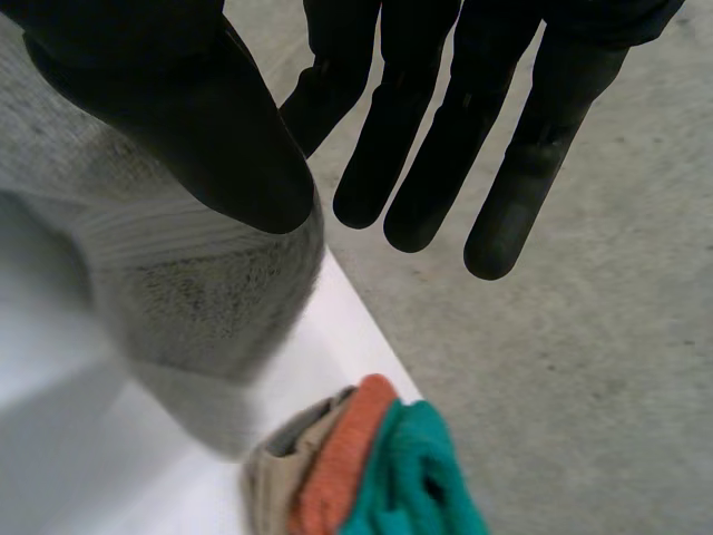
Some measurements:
How far off is the spot at pixel (x=345, y=408) from whoever took this picture (inches)? Leave out the unit. 16.3
How far off is the spot at pixel (x=332, y=237) from whoever took this picture (inches)? Leave out the unit. 29.5
How far off is the spot at pixel (x=277, y=441) from whoever took this picture (inches)? Leave out the unit. 16.7
How far off is the spot at pixel (x=54, y=472) from whoever took this picture (inches)? Leave out the unit. 10.5
How far off is the spot at pixel (x=582, y=181) from whoever took this picture (inches)? Leave out the unit. 23.7
